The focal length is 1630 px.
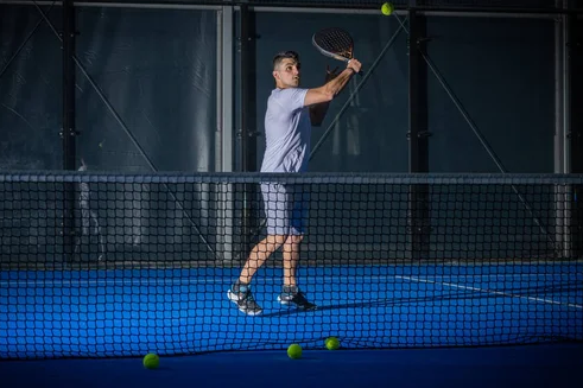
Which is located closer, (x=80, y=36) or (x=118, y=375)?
(x=118, y=375)

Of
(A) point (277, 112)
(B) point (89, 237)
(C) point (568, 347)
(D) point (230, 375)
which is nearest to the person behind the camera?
(D) point (230, 375)

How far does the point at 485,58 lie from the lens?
22.8 metres

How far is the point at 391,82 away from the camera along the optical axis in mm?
22304

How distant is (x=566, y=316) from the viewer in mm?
11418

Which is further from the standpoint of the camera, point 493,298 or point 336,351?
point 493,298

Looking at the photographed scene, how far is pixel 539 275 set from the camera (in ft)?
59.2

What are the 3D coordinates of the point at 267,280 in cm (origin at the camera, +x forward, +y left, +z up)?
(1753, 26, -93)

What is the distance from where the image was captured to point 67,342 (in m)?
9.39

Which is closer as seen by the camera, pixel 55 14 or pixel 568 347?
pixel 568 347

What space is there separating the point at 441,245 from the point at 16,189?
5701mm

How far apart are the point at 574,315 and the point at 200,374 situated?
4.57 m

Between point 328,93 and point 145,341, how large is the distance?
7.59 ft

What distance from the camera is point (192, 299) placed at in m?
13.7

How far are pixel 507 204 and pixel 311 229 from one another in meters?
3.03

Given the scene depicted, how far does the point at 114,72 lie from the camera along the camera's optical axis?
21.4 m

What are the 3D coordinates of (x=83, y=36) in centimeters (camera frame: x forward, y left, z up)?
(2125, 272, 207)

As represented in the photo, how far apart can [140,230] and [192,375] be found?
13.4m

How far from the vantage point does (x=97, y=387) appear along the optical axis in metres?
7.15

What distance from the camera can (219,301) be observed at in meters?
13.3

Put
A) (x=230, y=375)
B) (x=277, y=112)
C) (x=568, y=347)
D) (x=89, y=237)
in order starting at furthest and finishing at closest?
(x=89, y=237)
(x=277, y=112)
(x=568, y=347)
(x=230, y=375)

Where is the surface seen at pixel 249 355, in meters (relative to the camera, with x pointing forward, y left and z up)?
(8.61, 0.22, -0.86)

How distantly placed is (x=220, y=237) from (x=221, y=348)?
483 inches
